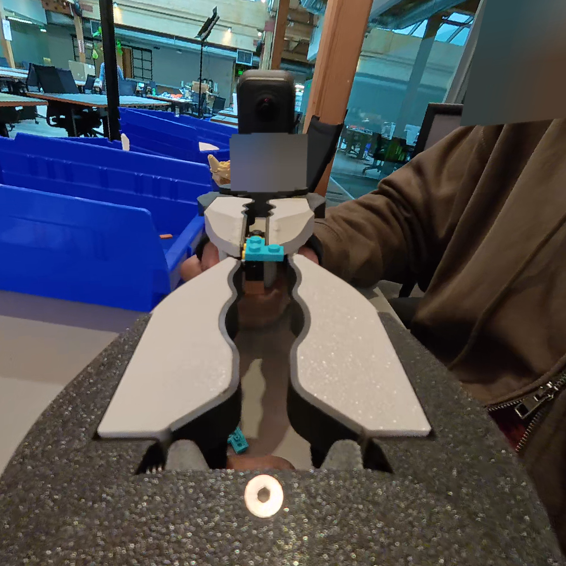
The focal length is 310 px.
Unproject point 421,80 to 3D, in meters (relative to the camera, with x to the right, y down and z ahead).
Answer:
(2.011, -2.962, 4.694)

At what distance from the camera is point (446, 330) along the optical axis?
1.082ft

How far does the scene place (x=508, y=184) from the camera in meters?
0.312

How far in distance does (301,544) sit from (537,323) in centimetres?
28.2

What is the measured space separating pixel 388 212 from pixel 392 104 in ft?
18.465

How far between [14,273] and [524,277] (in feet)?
1.406

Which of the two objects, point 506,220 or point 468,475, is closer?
point 468,475

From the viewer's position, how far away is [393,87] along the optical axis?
4992mm

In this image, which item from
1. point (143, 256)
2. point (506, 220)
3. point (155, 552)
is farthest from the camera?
point (506, 220)

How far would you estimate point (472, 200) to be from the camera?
0.328 m

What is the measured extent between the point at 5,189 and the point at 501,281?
1.313 ft

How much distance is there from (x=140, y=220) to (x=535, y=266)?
30.9cm

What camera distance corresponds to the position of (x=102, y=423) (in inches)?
2.46

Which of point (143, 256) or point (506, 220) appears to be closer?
point (143, 256)

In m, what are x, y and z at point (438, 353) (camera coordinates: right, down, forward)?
(0.166, 0.076, 0.347)

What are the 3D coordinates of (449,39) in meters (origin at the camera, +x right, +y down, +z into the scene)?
(2.235, -3.306, 4.368)

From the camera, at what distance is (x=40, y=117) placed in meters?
4.575

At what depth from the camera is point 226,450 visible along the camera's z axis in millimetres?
186

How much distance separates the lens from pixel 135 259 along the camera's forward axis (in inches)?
9.74

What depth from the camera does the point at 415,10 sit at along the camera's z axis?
13.674 ft

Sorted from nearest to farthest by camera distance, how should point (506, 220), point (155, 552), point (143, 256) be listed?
point (155, 552)
point (143, 256)
point (506, 220)

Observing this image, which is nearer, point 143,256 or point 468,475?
point 468,475
